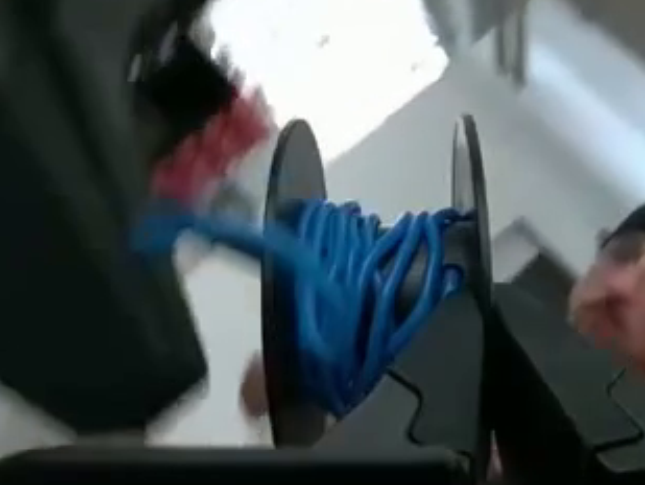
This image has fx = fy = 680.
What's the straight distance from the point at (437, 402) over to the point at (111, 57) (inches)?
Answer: About 3.3 in
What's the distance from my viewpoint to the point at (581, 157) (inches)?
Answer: About 133.3 in
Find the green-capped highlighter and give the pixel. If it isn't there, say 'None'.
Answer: None
